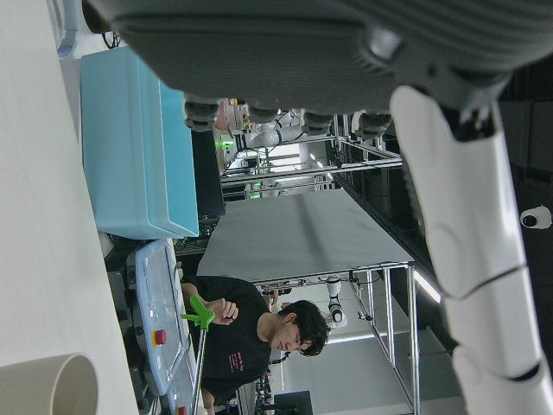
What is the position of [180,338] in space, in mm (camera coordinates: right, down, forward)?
(-236, 321, 966)

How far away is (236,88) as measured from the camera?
0.09 m

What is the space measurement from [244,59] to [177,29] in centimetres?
1.4

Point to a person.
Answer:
(258, 338)

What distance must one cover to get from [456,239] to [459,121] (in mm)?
25

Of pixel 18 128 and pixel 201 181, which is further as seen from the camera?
pixel 201 181

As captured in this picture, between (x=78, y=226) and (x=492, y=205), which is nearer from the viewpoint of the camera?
(x=492, y=205)

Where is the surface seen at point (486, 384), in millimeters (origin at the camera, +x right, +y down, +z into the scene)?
(50, 43, 96)

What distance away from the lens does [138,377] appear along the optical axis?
77.9 cm

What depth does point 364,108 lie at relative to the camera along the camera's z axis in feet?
0.31

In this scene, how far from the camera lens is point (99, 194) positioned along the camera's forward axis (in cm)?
63.4

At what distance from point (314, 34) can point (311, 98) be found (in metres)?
0.02

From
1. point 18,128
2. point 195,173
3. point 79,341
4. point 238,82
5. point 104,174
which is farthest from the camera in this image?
point 195,173

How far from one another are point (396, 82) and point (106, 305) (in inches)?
25.83

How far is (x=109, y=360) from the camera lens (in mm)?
624

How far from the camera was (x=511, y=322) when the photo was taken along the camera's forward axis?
87 millimetres

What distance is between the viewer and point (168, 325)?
0.89 meters

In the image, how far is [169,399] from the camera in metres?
1.03
